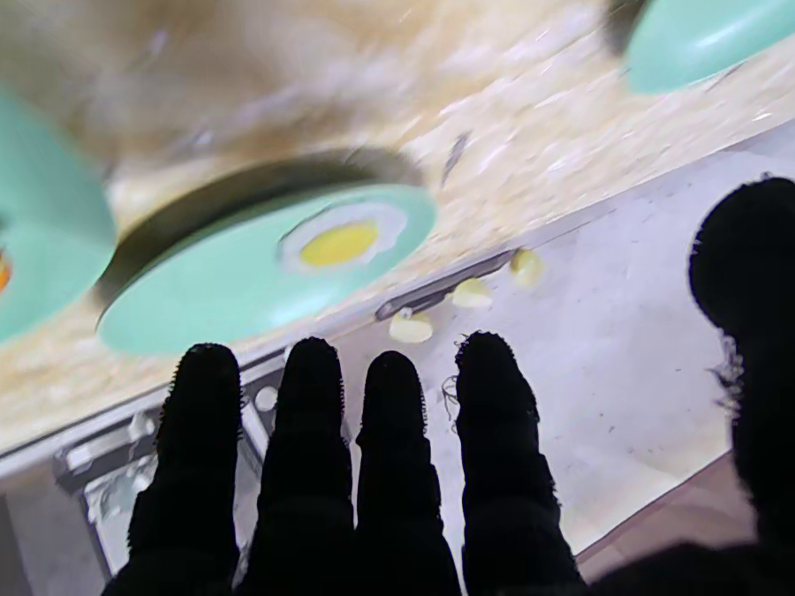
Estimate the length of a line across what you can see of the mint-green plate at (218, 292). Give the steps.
Actual span ≈ 16.9 cm
Edges: (98, 329), (432, 204)
Span in the image = √((432 − 98)² + (329 − 204)²) = 357 px
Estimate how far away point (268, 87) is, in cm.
14.8
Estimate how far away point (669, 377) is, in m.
0.55
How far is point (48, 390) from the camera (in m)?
0.31
